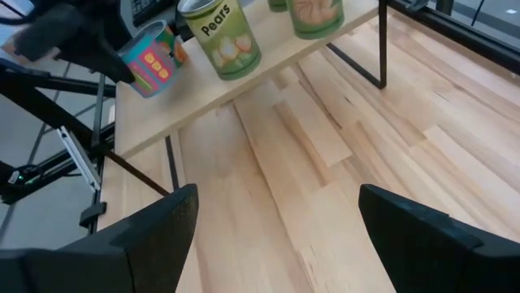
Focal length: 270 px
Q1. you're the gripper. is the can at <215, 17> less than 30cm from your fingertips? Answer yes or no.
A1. Yes

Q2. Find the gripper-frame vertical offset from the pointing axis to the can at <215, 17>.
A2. 8.8cm up

